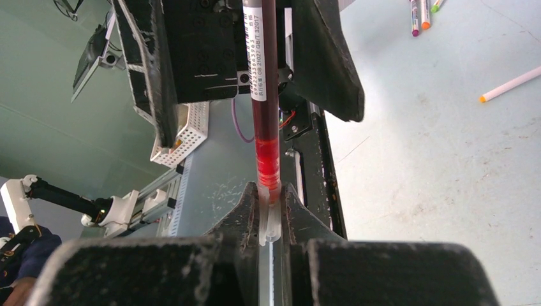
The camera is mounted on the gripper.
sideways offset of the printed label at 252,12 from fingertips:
Left 0.2 in.
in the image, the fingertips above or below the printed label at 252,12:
Below.
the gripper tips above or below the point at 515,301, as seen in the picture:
Above.
